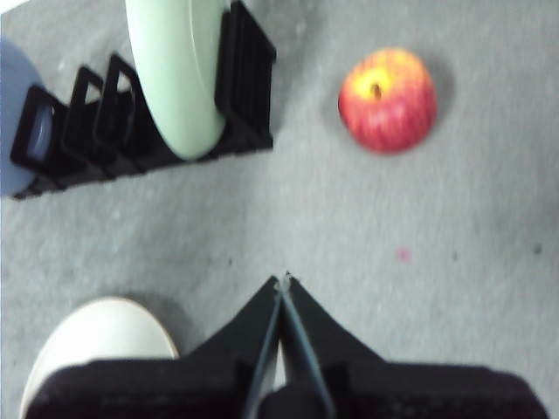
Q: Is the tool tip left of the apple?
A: yes
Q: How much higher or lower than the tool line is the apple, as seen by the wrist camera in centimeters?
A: 4.2 centimetres up
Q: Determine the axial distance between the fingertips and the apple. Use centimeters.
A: 18.0 centimetres
